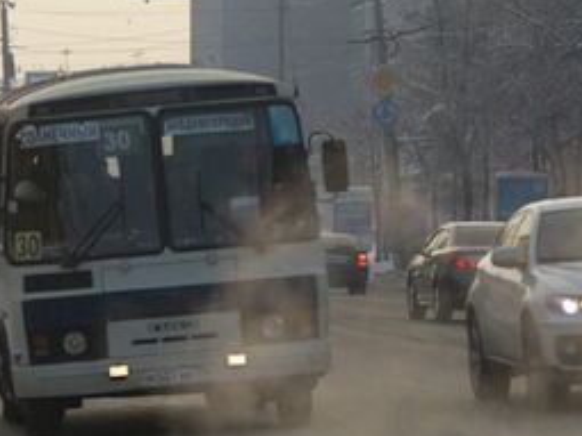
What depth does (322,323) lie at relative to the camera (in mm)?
19979

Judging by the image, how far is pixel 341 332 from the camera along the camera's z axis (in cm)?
3771

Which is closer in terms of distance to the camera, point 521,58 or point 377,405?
point 377,405

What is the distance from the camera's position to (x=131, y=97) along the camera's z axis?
790 inches

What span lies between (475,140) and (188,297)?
5432 cm

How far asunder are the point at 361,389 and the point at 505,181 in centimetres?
3632

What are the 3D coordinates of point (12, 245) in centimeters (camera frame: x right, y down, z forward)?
(-212, 21, 1981)

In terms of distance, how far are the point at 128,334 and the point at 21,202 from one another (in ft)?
4.33

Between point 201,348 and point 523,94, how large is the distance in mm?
45846

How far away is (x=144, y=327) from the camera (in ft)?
64.5

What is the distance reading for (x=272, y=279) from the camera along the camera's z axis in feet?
65.1

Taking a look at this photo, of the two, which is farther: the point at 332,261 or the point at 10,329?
the point at 332,261

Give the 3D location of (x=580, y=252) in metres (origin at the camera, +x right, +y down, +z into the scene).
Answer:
(2.33, 0.27, 20.97)

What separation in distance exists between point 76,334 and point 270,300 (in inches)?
58.9

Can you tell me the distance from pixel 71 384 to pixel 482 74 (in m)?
52.1

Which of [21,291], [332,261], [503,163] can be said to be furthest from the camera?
[503,163]

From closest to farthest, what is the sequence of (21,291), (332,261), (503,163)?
(21,291) < (332,261) < (503,163)

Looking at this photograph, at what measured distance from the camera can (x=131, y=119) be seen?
65.7 ft

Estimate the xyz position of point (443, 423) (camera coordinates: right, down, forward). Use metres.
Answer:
(1.16, 1.56, 19.89)

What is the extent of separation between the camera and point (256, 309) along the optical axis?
64.9 feet

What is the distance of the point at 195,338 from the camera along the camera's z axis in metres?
19.7

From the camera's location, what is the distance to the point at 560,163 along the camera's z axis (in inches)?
2667

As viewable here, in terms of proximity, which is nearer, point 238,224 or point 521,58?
point 238,224
